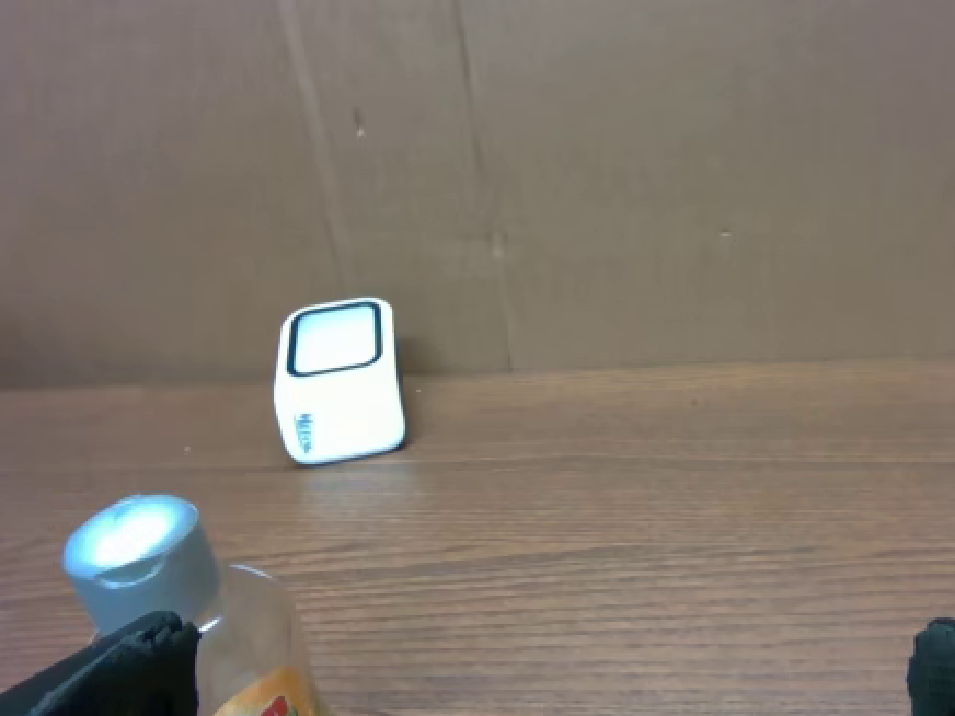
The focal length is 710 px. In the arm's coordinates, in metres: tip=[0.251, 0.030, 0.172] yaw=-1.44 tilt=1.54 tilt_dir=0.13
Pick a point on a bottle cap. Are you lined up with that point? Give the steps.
Bottle cap: pixel (136, 555)
Spot straight below the gripper: below the image
Error right in the image ≈ -0.116 m
Error up in the image ≈ 0.073 m
Image right, in the arm's axes = (cos(yaw), sin(yaw)) = (cos(-1.44), sin(-1.44)) = (0.130, -0.991)
Image up, in the arm's axes = (-sin(yaw), cos(yaw)) = (0.991, 0.130)
Move = error right × image right + error up × image up = -0.116 × (0.130, -0.991) + 0.073 × (0.991, 0.130) = (0.057, 0.124) m
Target = tip + move = (0.251, 0.030) + (0.057, 0.124) = (0.308, 0.154) m
Distance to move = √(0.057² + 0.124²) = 0.136 m
Lined up (within 0.02 m)? 0.136 ≥ 0.02, so no
